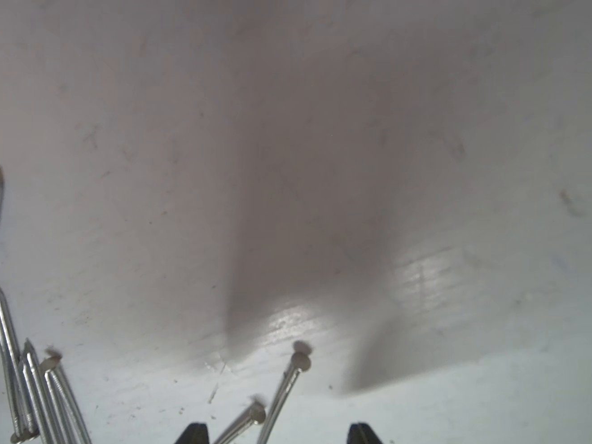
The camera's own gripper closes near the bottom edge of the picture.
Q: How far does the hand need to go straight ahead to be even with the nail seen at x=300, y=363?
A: 1.7 centimeters
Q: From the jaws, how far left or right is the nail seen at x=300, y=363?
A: right 0.8 centimeters
